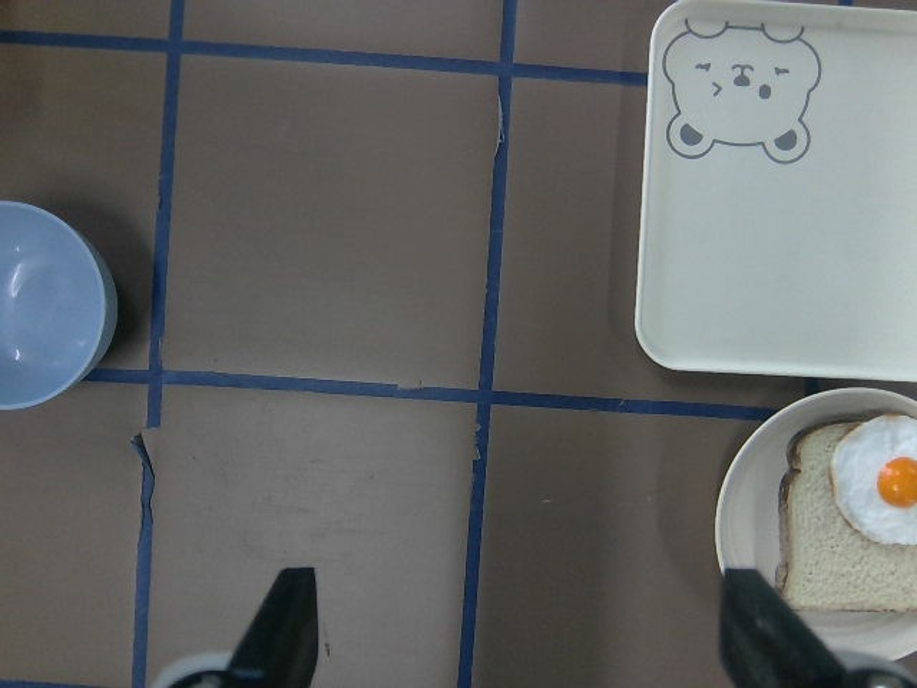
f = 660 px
Name the horizontal side of the bread at (x=833, y=569), as seen in the picture, where the gripper is.
Answer: left
Sideways direction to move the gripper toward the plate at (x=747, y=508)?
Answer: right
Quick check: if the gripper pushes 740 mm straight ahead, do the fingertips go beyond the bread at (x=833, y=569)? True or false?
Answer: true
